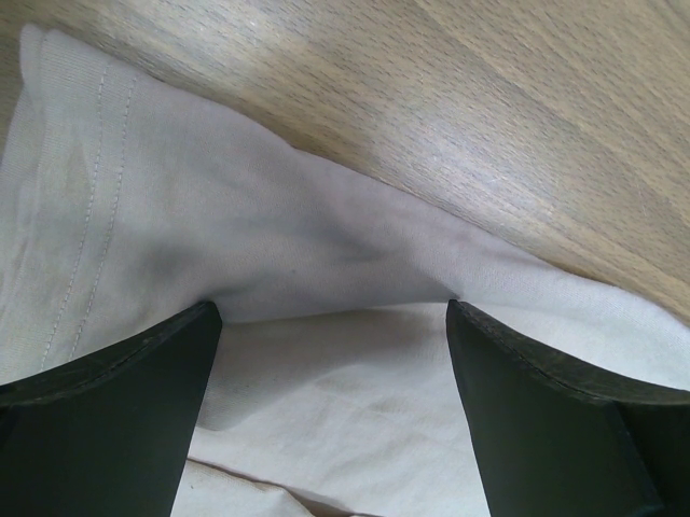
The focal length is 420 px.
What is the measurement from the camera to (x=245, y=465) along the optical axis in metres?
0.18

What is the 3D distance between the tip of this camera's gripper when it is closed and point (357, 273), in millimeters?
18

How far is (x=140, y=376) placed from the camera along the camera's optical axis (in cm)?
9.7

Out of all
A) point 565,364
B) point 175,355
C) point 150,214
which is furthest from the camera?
point 150,214

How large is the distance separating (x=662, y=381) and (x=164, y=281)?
232 mm

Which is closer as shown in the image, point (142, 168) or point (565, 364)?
point (565, 364)

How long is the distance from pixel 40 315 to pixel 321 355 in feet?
0.33

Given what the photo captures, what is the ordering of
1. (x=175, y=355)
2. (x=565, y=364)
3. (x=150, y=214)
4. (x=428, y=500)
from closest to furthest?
(x=565, y=364) < (x=175, y=355) < (x=150, y=214) < (x=428, y=500)

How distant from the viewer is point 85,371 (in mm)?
86

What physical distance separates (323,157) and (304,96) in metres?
0.02

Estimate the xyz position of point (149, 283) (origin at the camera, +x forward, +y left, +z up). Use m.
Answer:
(0.146, 0.069, -0.007)

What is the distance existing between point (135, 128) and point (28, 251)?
0.05 meters

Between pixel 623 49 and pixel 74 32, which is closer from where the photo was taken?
pixel 74 32

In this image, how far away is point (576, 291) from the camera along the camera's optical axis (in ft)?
0.58

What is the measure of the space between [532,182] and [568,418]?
0.350ft

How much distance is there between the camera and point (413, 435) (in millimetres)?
192

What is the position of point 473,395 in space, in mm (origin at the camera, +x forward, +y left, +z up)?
(123, -37, -38)

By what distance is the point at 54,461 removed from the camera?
2.70 inches

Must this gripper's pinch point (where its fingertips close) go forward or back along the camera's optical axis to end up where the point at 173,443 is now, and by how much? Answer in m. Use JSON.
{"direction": "back", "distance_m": 0.035}

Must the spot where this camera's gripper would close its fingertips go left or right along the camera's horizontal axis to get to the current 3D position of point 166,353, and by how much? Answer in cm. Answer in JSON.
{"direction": "left", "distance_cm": 4.2}

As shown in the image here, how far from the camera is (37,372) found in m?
0.15

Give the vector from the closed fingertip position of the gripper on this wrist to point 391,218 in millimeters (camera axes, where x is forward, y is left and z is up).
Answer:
(2, -22, 33)

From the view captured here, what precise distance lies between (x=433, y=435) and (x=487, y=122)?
13.8cm

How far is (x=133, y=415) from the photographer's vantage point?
94 mm

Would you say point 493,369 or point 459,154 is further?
point 459,154

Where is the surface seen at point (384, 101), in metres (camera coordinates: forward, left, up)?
(0.137, -0.012, 0.053)

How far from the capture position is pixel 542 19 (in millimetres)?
135
